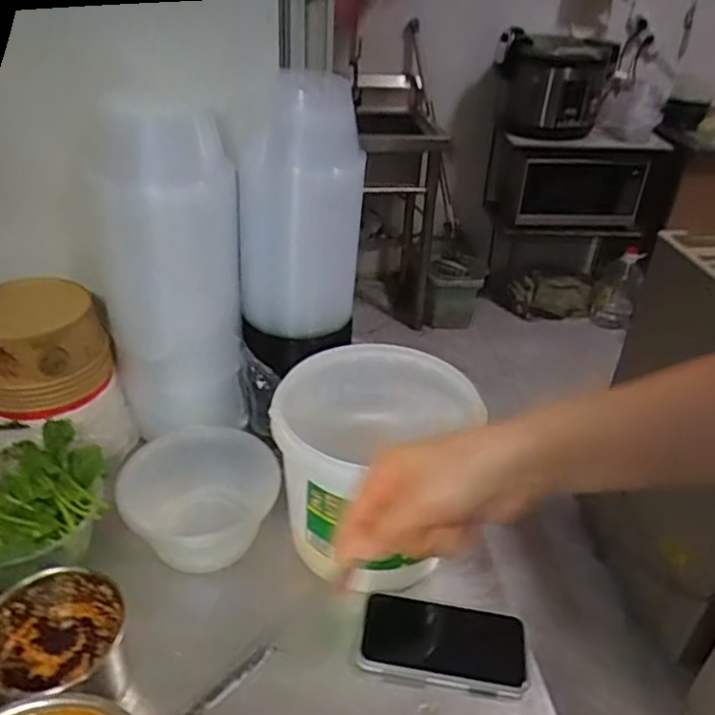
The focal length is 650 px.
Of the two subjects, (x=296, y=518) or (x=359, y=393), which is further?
(x=359, y=393)

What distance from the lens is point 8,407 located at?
0.781 meters

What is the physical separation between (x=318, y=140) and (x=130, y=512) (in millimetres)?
458

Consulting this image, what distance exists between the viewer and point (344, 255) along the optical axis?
820 mm

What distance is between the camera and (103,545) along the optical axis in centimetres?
77.7

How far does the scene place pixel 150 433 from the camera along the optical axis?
895 mm

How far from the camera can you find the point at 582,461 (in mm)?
380

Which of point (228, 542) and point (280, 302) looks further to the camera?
point (280, 302)

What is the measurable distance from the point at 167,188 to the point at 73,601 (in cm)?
44.1

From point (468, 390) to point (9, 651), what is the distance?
20.14 inches

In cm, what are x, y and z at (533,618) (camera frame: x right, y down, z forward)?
(44.7, 66.3, 165.2)

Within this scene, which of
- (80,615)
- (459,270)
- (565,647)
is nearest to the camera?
(80,615)

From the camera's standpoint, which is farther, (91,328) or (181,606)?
(91,328)

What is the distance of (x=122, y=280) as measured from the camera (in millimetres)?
793

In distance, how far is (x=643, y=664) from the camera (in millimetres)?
1579

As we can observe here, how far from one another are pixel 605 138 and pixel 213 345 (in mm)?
2185

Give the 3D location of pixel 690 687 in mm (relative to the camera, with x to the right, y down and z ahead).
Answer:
(727, 721, 1417)

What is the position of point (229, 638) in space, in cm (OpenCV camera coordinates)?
(-13.4, 29.3, 67.9)

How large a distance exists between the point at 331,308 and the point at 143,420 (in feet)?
1.002

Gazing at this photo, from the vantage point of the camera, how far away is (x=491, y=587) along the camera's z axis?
2.317 feet

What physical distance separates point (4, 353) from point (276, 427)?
340 mm

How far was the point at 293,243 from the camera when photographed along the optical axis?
0.803 m

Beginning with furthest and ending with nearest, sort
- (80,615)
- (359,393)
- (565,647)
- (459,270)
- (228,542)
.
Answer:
1. (459,270)
2. (565,647)
3. (359,393)
4. (228,542)
5. (80,615)
